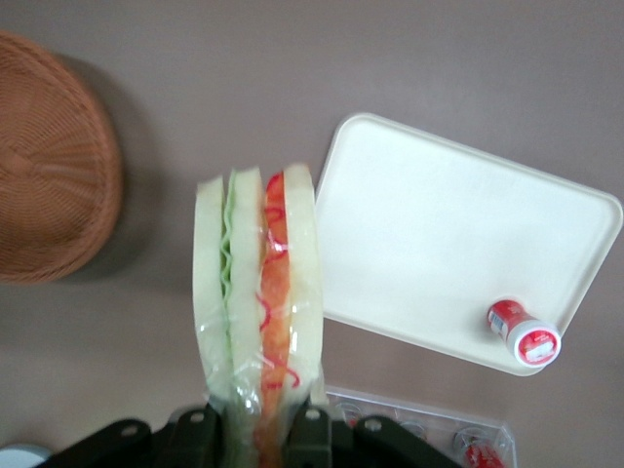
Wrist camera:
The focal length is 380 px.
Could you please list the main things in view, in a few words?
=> Sandwich, basket, tray, small bottle, clear container, gripper
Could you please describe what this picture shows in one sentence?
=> A black gripper holds a wrapped sandwich above a grey surface, with a woven basket, a white tray carrying a small red and white bottle, and a clear container of red items nearby.
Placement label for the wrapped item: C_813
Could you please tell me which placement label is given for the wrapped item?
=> C_813
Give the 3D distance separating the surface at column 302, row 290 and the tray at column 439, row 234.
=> 40.0 centimetres
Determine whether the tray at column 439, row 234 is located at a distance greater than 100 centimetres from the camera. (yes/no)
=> No
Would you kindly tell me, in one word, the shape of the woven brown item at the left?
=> Round
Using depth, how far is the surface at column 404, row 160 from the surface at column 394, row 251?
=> 11.7 centimetres
